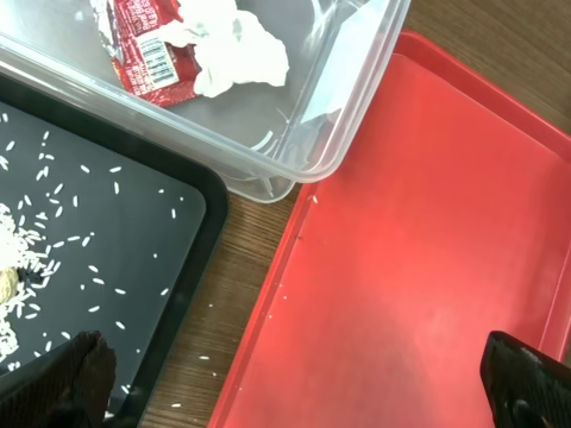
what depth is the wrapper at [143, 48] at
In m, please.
I'd say 0.241m.
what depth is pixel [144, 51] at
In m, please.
I'd say 0.242m.
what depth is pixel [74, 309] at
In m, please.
I'd say 0.244m.
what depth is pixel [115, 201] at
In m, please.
I'd say 0.252m.
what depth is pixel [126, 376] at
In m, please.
I'd say 0.253m.
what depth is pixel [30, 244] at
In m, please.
I'd say 0.236m.
